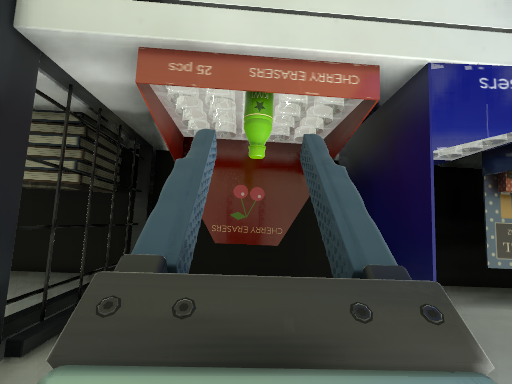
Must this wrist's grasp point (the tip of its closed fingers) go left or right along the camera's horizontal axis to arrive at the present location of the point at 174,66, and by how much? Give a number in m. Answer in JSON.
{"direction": "left", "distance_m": 0.059}

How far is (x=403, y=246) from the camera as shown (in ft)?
0.707

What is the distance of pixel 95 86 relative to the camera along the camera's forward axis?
0.833 ft

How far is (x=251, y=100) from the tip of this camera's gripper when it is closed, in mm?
53

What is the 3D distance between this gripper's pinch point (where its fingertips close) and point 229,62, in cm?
7.2

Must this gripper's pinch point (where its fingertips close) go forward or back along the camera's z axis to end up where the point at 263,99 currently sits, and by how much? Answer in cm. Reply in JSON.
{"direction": "forward", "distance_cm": 3.5}

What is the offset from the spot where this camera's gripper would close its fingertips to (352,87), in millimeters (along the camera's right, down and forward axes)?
(67, -46, 32)

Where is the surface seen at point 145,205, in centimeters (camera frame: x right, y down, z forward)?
(-18.2, 2.2, 45.3)

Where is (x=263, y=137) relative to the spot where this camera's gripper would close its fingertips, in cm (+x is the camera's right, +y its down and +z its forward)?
(0.4, -1.1, 3.7)

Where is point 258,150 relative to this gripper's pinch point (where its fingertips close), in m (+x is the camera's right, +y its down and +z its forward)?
(0.000, -0.002, 0.036)

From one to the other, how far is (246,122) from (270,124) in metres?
0.018

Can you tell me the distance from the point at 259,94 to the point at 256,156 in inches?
1.77

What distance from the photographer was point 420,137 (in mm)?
199

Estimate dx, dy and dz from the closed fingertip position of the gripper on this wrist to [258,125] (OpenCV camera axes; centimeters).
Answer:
(0.0, -1.9, 3.3)

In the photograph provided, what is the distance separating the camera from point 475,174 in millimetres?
514

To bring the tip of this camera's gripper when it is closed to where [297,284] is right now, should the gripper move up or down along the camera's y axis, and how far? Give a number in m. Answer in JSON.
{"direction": "down", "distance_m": 0.050}

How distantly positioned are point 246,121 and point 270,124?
0.71 inches

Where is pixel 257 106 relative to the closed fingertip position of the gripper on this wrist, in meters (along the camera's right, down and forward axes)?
(-0.001, -0.034, 0.034)

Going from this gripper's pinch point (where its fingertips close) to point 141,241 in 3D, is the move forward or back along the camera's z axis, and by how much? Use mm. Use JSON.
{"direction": "back", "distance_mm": 81}

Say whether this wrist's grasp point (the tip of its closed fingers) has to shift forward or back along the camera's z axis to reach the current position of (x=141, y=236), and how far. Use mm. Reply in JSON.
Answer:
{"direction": "back", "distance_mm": 79}
